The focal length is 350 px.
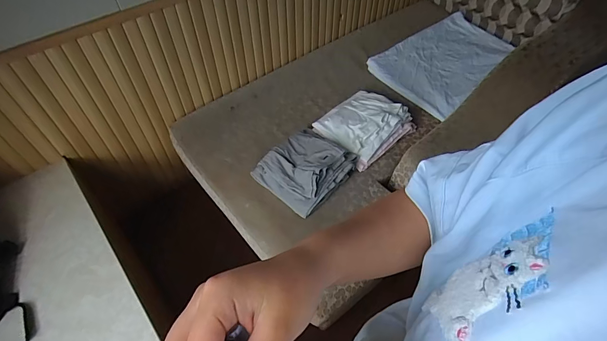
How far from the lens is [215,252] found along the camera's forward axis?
4.911 feet

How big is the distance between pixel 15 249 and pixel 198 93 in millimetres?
797

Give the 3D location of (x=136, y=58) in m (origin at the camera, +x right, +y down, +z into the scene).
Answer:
(-0.561, -0.375, 1.192)

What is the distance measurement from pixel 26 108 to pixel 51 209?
31.2 cm

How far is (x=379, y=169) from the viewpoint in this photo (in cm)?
126.5

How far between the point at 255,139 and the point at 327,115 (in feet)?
0.97

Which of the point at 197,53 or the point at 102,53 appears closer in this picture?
the point at 102,53

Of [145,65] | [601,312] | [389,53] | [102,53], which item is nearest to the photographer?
[601,312]

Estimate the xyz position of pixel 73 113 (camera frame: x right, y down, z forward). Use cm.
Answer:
(-76.1, -18.8, 117.1)

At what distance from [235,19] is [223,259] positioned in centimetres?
95.0

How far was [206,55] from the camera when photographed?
1.36 m

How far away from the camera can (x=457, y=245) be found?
0.29m

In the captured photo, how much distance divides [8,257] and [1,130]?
1.234 ft

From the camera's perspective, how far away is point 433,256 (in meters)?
0.31

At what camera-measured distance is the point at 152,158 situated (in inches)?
59.66

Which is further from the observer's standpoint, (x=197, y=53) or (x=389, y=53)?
(x=389, y=53)

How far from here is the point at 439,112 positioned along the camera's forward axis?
1.49m

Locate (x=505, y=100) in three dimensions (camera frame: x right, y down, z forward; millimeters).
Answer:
(701, -242, 1226)

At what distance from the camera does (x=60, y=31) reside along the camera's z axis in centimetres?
98.8

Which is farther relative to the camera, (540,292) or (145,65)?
(145,65)

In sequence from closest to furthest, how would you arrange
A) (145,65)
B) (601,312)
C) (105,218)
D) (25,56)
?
1. (601,312)
2. (25,56)
3. (145,65)
4. (105,218)

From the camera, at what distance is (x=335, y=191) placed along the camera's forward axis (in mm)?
1169

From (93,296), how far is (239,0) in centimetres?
106.7
